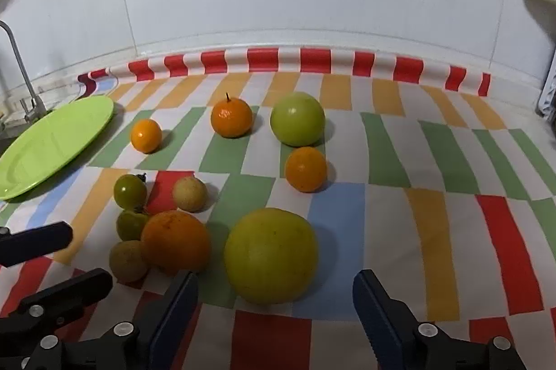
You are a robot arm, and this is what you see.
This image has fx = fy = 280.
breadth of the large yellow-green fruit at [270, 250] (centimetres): 4.6
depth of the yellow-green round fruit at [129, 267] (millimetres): 147
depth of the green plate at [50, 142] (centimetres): 29.3
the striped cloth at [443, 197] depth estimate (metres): 0.196
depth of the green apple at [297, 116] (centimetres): 22.4
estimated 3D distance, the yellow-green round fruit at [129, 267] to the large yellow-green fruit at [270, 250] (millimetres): 90
